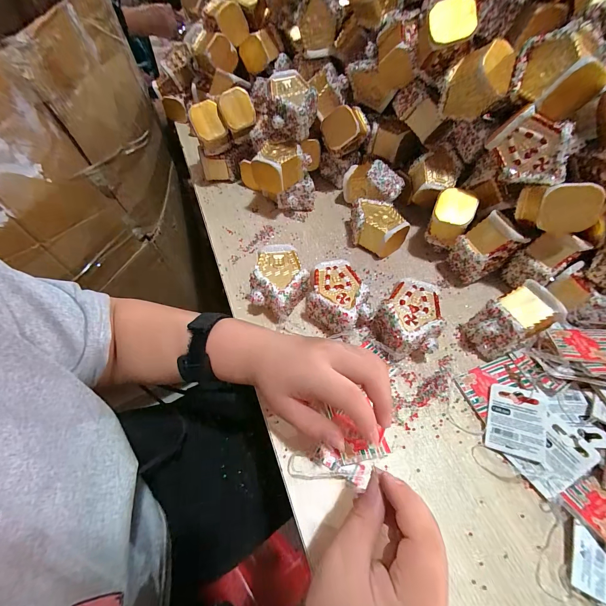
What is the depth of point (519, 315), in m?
0.286
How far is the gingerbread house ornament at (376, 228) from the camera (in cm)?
41.1
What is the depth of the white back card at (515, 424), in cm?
27.1
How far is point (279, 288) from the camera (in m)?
0.326
